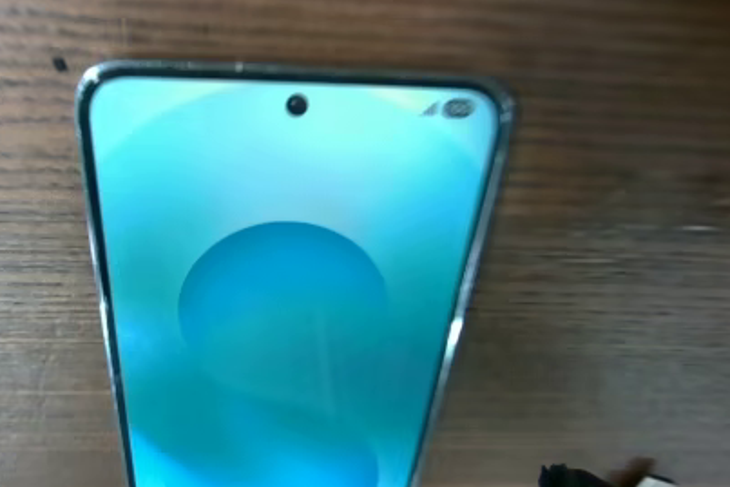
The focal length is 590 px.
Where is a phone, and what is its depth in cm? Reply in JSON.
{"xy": [290, 185], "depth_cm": 10.2}
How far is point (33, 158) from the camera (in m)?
0.104
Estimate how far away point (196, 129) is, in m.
0.096
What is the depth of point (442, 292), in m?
0.115
